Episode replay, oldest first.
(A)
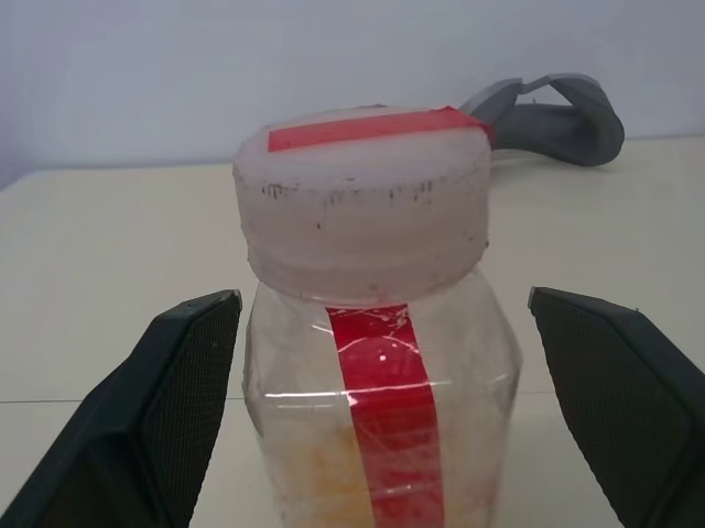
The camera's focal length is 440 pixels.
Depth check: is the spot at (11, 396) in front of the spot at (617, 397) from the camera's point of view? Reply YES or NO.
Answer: NO
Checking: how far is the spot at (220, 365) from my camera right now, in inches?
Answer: Around 3 in.
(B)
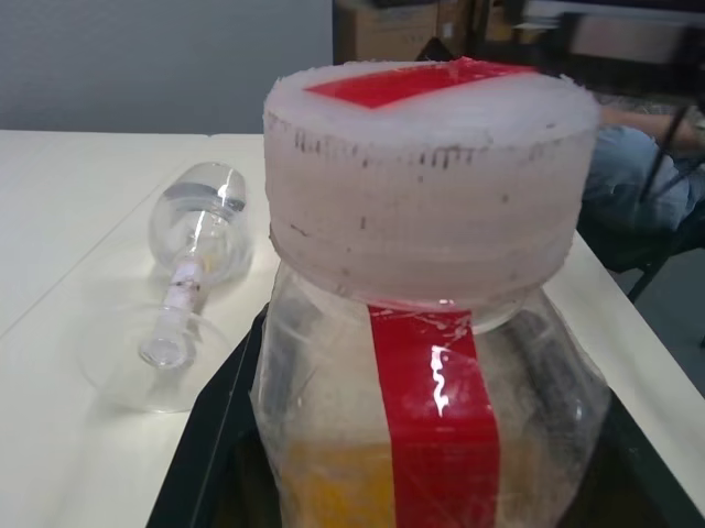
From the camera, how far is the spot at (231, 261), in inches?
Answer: Roughly 12 in from the viewpoint.
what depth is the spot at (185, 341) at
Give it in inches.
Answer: Approximately 9 in.
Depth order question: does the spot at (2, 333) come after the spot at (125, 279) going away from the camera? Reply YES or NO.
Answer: NO
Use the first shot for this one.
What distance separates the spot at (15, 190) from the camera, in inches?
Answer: That's 20 in.
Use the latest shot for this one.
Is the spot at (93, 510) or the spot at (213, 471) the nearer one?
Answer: The spot at (213, 471), it seems.
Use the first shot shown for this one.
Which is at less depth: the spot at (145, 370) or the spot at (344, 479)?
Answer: The spot at (145, 370), I think.
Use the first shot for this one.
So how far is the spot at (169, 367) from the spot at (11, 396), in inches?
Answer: It comes to 10 in.
